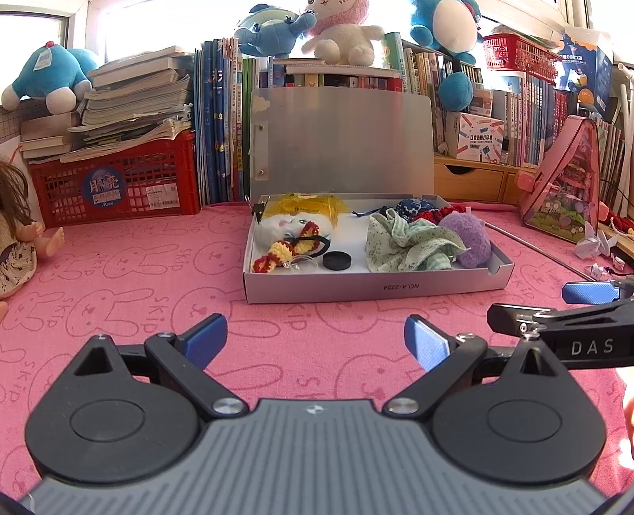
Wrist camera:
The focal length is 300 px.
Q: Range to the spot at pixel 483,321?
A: Roughly 25.7cm.
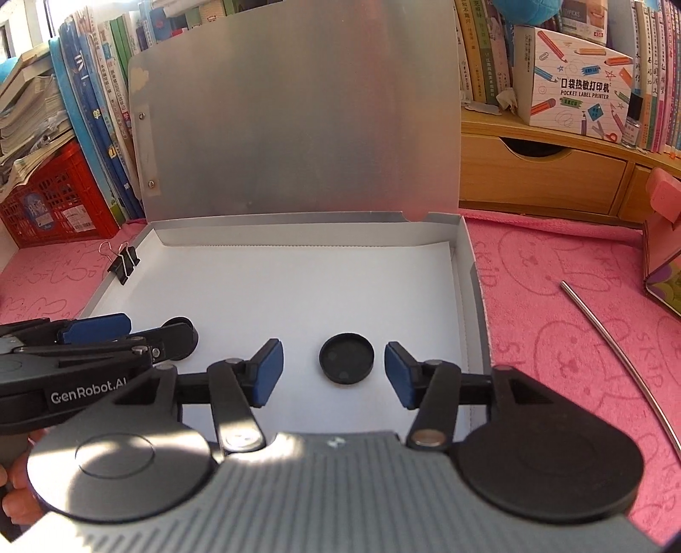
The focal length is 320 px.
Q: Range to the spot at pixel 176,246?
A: Roughly 29.9cm.
